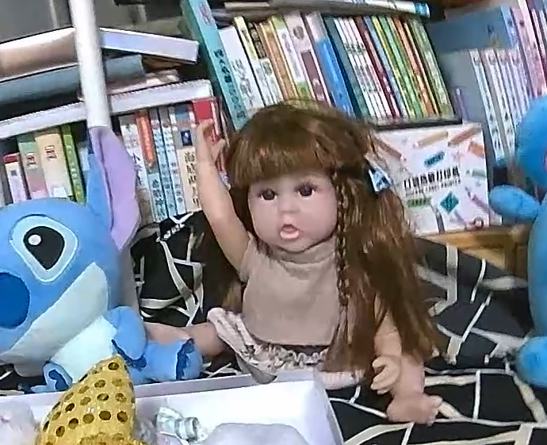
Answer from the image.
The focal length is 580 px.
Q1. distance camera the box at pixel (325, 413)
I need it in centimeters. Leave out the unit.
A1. 37.0

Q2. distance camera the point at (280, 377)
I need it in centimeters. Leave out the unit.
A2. 41.6

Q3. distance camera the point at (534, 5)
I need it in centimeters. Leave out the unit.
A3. 53.5

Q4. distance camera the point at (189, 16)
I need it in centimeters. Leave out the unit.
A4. 52.5

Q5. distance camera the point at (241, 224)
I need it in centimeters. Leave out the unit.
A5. 44.8

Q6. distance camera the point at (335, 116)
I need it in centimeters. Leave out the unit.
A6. 42.9

